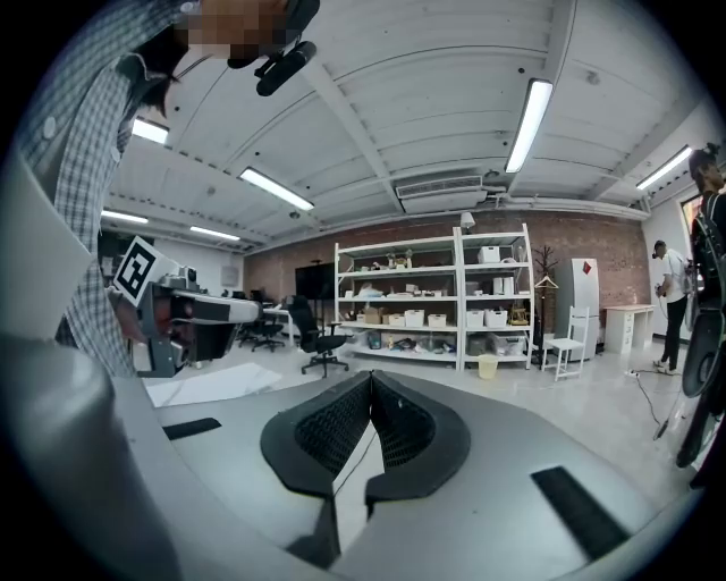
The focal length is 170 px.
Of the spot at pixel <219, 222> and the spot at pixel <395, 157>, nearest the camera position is the spot at pixel <395, 157>.
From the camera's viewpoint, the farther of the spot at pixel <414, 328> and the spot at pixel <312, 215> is the spot at pixel <312, 215>.
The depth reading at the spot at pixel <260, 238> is 4.49 metres.
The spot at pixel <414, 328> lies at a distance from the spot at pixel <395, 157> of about 2.37 metres.
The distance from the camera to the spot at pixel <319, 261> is 3.54 metres.
